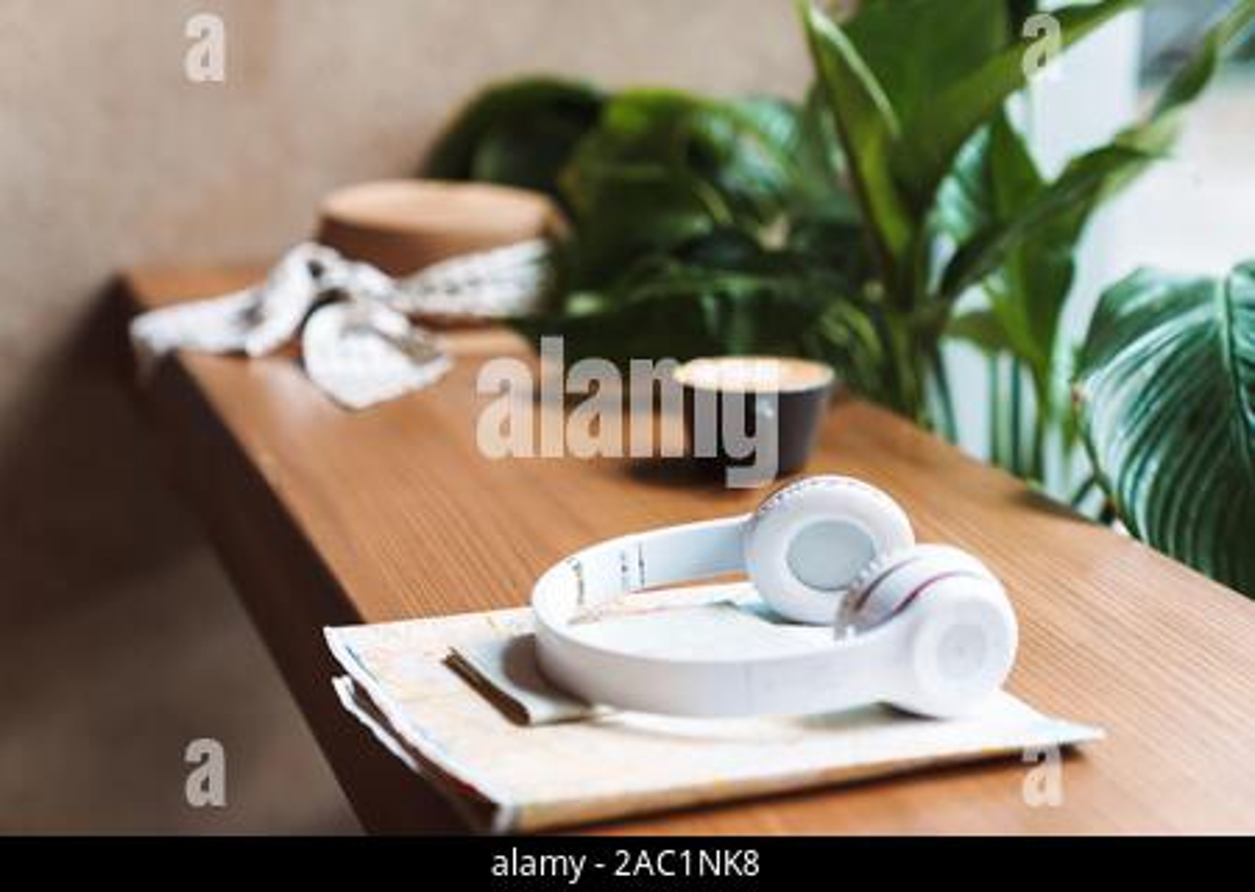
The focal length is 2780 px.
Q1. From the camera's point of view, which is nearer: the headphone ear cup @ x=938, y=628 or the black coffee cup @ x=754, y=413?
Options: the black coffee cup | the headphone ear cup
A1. the headphone ear cup

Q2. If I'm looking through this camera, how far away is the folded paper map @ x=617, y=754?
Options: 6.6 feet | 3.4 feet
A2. 3.4 feet

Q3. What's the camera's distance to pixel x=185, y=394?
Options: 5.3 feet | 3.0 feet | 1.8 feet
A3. 5.3 feet

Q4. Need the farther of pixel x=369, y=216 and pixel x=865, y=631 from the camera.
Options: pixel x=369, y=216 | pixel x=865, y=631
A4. pixel x=369, y=216

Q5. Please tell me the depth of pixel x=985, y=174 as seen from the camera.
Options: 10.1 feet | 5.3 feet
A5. 5.3 feet

